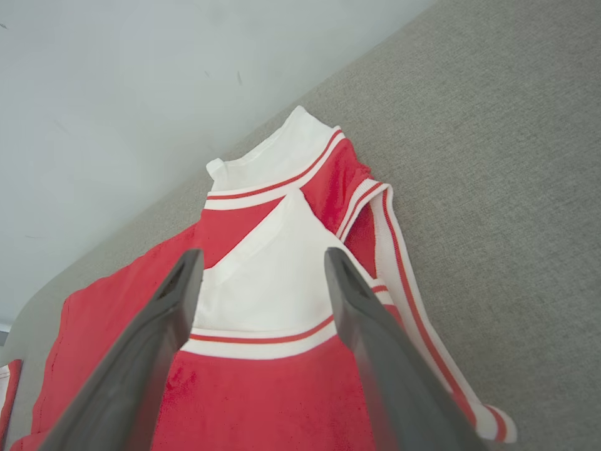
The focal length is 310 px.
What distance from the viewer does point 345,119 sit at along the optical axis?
0.876 ft

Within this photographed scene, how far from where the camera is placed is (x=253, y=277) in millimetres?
228

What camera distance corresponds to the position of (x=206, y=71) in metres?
0.417

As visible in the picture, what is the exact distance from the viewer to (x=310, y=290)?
19.6 cm

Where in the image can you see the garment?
(261, 388)

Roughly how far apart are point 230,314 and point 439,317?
13.6 centimetres

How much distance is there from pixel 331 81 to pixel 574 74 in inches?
7.90

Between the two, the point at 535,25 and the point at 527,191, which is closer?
the point at 527,191

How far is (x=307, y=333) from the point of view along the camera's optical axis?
0.616 ft

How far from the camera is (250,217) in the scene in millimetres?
251

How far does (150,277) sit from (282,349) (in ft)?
0.575

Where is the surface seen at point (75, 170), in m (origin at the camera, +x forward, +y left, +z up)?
(0.490, 0.386, 0.096)

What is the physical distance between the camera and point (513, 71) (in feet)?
0.681

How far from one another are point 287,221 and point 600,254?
17.0cm

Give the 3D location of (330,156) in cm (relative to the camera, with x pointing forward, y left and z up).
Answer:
(22.6, -2.1, 5.0)

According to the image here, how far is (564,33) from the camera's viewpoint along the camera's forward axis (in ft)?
0.668

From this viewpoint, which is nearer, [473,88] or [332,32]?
[473,88]

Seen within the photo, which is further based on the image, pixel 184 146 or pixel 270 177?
pixel 184 146
